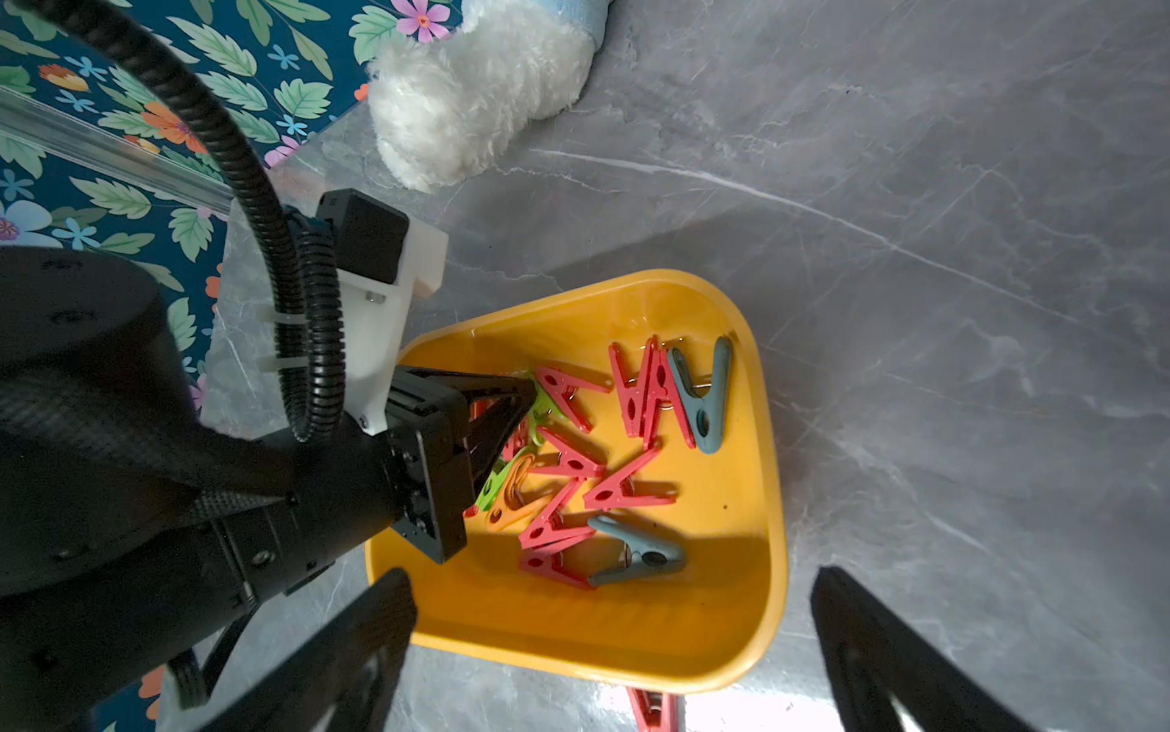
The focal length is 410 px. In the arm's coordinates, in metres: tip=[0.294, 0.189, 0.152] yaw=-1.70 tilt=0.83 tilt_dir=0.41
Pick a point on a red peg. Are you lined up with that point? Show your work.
Red peg: at (574, 463)
Where the gripper would land, going straight down: (733, 519)
Gap right in the picture: about -0.092 m
Gap up in the picture: about 0.025 m
Picture right, in the arm's axes = (cos(yaw), sin(yaw)) = (cos(-1.70), sin(-1.70)) = (-0.129, -0.992)
Picture up, in the arm's axes = (-sin(yaw), cos(yaw)) = (0.992, -0.129)
Move = gap right * picture right + gap up * picture up = -0.092 * (-0.129, -0.992) + 0.025 * (0.992, -0.129) = (0.037, 0.088) m
Goal = tip + move = (0.294, 0.189) + (0.037, 0.088) = (0.331, 0.277) m
Length of the move = sqrt(0.037^2 + 0.088^2) = 0.095 m
Lined up (within 0.02 m)? 0.095 >= 0.02, so no
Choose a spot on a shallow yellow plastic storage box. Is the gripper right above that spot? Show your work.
Shallow yellow plastic storage box: at (680, 631)
Where the gripper would land, going straight down: (733, 519)
Gap right in the picture: about -0.019 m
Gap up in the picture: about -0.043 m
Picture right, in the arm's axes = (cos(yaw), sin(yaw)) = (cos(-1.70), sin(-1.70)) = (-0.129, -0.992)
Picture up, in the arm's axes = (-sin(yaw), cos(yaw)) = (0.992, -0.129)
Move = gap right * picture right + gap up * picture up = -0.019 * (-0.129, -0.992) + (-0.043) * (0.992, -0.129) = (-0.040, 0.024) m
Goal = tip + move = (0.294, 0.189) + (-0.040, 0.024) = (0.254, 0.213) m
Length of the move = sqrt((-0.040)^2 + 0.024^2) = 0.047 m
Lined up (within 0.02 m)? 0.047 >= 0.02, so no
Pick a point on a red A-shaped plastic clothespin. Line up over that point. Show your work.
Red A-shaped plastic clothespin: at (558, 385)
Where the gripper would land, going straight down: (733, 519)
Gap right in the picture: about -0.103 m
Gap up in the picture: about 0.072 m
Picture right, in the arm's axes = (cos(yaw), sin(yaw)) = (cos(-1.70), sin(-1.70)) = (-0.129, -0.992)
Picture up, in the arm's axes = (-sin(yaw), cos(yaw)) = (0.992, -0.129)
Move = gap right * picture right + gap up * picture up = -0.103 * (-0.129, -0.992) + 0.072 * (0.992, -0.129) = (0.085, 0.093) m
Goal = tip + move = (0.294, 0.189) + (0.085, 0.093) = (0.379, 0.282) m
Length of the move = sqrt(0.085^2 + 0.093^2) = 0.126 m
Lined up to begin with (within 0.02 m)? 0.126 >= 0.02, so no
